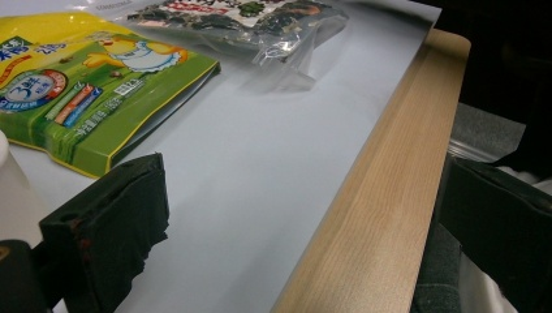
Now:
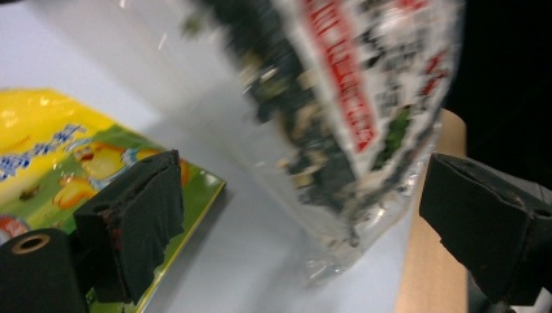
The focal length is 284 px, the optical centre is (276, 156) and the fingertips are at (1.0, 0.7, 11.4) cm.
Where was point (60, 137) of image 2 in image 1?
[88, 36]
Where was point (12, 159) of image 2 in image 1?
[54, 45]
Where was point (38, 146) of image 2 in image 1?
[73, 40]
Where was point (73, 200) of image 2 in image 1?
[96, 63]
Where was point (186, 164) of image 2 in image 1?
[185, 51]
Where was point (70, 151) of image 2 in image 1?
[96, 41]
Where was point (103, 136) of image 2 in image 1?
[120, 35]
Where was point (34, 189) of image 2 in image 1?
[69, 58]
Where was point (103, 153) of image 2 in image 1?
[120, 42]
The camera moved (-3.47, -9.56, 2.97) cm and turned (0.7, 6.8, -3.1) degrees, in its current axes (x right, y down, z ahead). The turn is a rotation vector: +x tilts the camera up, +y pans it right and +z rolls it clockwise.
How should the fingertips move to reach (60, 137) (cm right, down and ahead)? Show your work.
Same point in image 1: (88, 36)
Lens distortion: small
Without the rotation = (88, 36) rotated by (-0.7, -6.8, 3.1) degrees = (44, 18)
Disparity in y = 18 - 137 = -119 px
Pixels from centre = 18 - 156 = -138 px
Depth = (focal length · move down - pixels from centre · move ahead) / disparity = (284 · (-9.56) - (-138) · 2.97) / (-119) = (-2715.04 - (-409.86)) / (-119) = -2305.18 / (-119) = 19.4 cm
Right of the camera = (x - centre x) · depth / focal length = (60 - 276) · 19.4 / 284 = -14.8 cm
Down from the camera = (y - centre y) · depth / focal length = (137 - 156) · 19.4 / 284 = -1.3 cm
From the fingertips = (right, down, depth) - fingertips = (-14.8, -1.3, 19.4) - (1.0, 0.7, 11.4) = (-15.8, -2.0, 8.0) cm
If I closed now, would that point be between the fingertips? no
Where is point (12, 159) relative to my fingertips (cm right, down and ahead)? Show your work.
Same point in image 1: (54, 45)
Lens distortion: small
Without the rotation = (54, 45) rotated by (-0.7, -6.8, 3.1) degrees = (3, 23)
Disparity in y = 23 - 159 = -136 px
Pixels from centre = 23 - 156 = -133 px
Depth = (focal length · move down - pixels from centre · move ahead) / disparity = (284 · (-9.56) - (-133) · 2.97) / (-136) = (-2715.04 - (-395.01)) / (-136) = -2320.03 / (-136) = 17.1 cm
Right of the camera ≈ -16.1 cm
Down from the camera ≈ 0.2 cm
From the fingertips = (right, down, depth) - fingertips = (-16.1, 0.2, 17.1) - (1.0, 0.7, 11.4) = (-17.1, -0.5, 5.7) cm
If I closed now, would that point be between the fingertips? no
